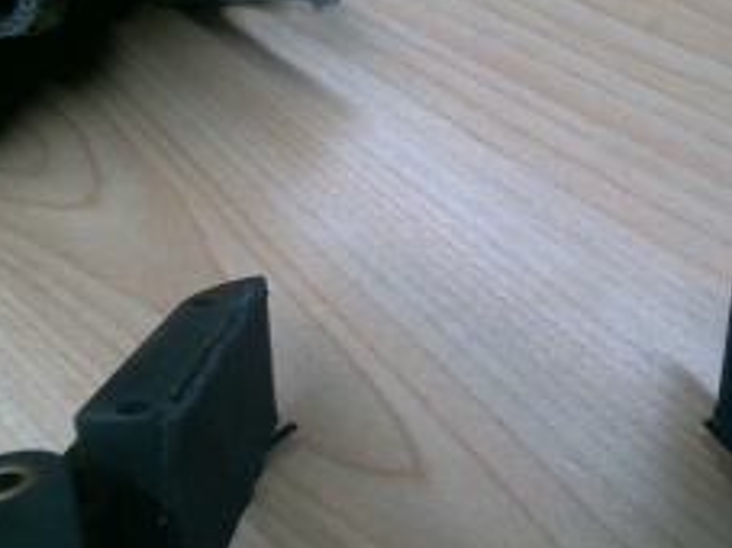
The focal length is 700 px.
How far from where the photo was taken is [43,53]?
15.5 centimetres

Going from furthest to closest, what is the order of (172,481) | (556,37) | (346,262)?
(556,37) → (346,262) → (172,481)

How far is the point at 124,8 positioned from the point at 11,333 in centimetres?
7.8

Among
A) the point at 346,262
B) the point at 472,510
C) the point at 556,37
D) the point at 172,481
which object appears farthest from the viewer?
the point at 556,37

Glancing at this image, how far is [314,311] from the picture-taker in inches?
4.69

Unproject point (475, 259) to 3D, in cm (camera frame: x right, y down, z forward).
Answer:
(1.9, -0.3, 12.1)

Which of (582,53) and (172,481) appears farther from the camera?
(582,53)

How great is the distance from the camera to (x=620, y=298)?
4.52 inches

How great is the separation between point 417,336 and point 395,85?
5.5cm

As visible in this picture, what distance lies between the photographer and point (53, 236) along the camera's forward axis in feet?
0.428

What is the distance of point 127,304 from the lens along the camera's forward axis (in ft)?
0.402

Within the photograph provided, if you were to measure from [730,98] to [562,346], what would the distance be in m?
0.066

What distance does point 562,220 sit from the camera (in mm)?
123

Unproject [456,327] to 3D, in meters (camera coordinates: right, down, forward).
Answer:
(0.015, 0.009, 0.115)

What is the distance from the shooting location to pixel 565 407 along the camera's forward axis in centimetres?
10.7

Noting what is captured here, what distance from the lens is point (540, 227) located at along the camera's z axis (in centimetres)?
12.3

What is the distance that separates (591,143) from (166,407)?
0.096 m

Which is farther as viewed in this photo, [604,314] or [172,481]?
[604,314]

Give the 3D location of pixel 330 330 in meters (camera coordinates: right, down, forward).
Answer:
(-0.005, 0.009, 0.117)

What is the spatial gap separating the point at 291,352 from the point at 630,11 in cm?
10.3

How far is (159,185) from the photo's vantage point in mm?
134

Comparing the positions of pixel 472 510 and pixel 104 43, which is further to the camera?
pixel 104 43

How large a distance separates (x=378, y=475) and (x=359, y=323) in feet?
0.082
